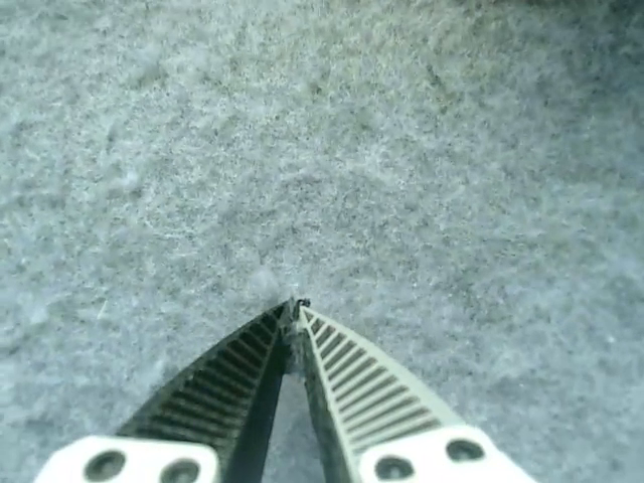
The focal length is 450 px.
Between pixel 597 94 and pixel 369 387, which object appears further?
pixel 597 94

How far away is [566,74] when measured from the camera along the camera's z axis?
0.137 metres

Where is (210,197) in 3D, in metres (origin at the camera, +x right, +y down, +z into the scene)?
(-0.034, -0.013, 0.142)

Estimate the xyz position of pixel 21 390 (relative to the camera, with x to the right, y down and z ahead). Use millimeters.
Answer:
(-92, 46, 139)

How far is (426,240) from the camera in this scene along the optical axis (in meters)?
0.135

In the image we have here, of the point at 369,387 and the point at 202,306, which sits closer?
the point at 369,387

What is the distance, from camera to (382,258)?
13.6cm

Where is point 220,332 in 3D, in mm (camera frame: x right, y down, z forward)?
(-30, 28, 137)

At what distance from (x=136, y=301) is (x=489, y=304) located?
0.347 feet

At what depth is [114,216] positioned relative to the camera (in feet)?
0.471

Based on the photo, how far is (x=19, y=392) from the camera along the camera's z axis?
0.139 metres

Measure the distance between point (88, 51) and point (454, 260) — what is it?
136 mm

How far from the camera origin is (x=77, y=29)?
152mm

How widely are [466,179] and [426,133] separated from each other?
0.019 metres

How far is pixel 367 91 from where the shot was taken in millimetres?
142

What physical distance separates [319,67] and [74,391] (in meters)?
0.125

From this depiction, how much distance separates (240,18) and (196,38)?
0.052ft

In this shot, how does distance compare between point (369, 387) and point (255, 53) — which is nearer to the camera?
point (369, 387)

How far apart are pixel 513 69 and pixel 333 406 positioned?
11.2 centimetres

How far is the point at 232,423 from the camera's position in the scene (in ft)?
0.281

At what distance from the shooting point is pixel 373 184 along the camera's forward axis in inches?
5.44
